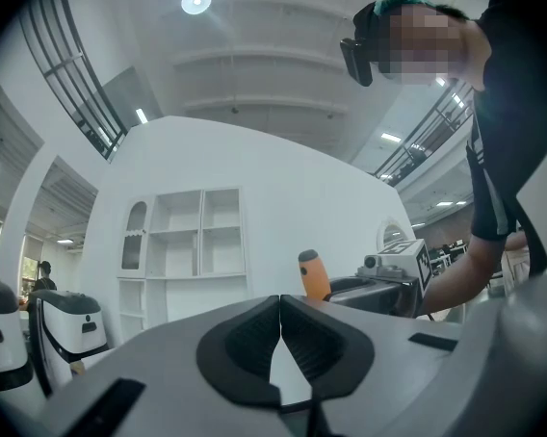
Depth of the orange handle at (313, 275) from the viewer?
It's about 0.14 meters away.
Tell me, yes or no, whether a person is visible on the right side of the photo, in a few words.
Yes, a person is there.
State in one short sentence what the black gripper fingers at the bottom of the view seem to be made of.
They seem to be made of black rubber or soft plastic.
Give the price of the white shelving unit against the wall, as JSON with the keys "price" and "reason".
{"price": null, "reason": "The photo doesn't show what the shelving unit cost."}
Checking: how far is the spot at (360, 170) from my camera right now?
It's roughly 1.76 meters from the lens.
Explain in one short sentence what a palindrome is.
A palindrome is a word or phrase that reads the same forwards and backwards, such as "level".
